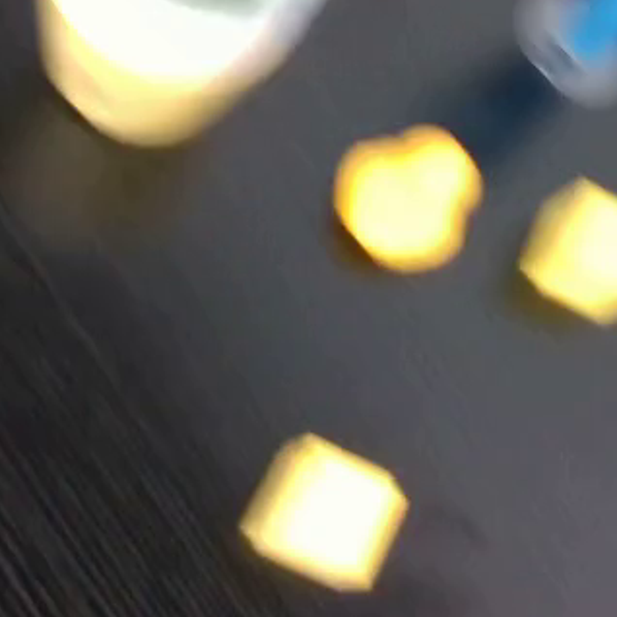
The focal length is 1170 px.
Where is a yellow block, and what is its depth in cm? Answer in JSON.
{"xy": [323, 517], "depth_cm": 41.1}
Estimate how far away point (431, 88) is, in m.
0.53
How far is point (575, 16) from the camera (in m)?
0.56
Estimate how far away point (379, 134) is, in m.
0.51
